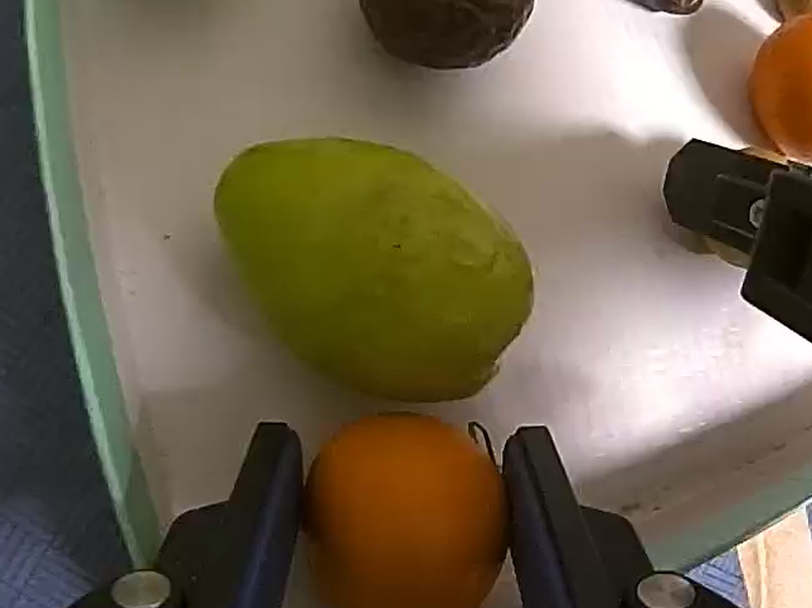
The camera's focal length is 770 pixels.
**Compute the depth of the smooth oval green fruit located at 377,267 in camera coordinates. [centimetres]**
11

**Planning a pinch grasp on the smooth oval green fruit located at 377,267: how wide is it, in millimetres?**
35

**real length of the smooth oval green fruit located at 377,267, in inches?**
2

